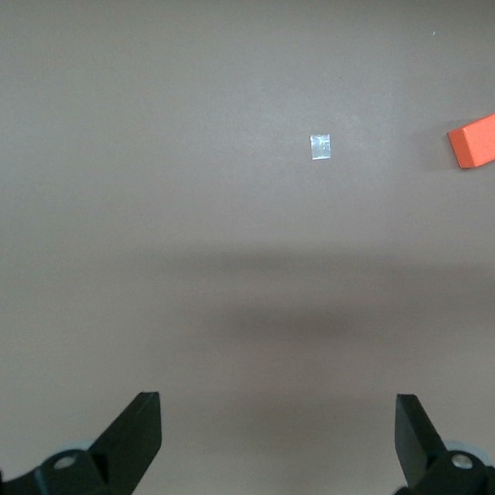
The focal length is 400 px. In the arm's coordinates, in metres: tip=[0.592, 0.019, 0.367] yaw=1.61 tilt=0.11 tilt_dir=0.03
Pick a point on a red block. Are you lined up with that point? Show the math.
Red block: pixel (483, 139)
Spot straight below the gripper: (296, 245)
Offset right in the image ≈ 0.217 m
Offset up in the image ≈ 0.127 m
Image right, in the arm's axes = (cos(yaw), sin(yaw)) = (cos(1.61), sin(1.61)) = (-0.039, 0.999)
Image up, in the arm's axes = (-sin(yaw), cos(yaw)) = (-0.999, -0.039)
Move = offset right × image right + offset up × image up = 0.217 × (-0.039, 0.999) + 0.127 × (-0.999, -0.039) = (-0.135, 0.212) m
New position = tip + move = (0.592, 0.019) + (-0.135, 0.212) = (0.457, 0.231) m
Distance to move = √((-0.135)² + 0.212²) = 0.251 m
Lined up (within 0.02 m)? 0.251 ≥ 0.02, so no
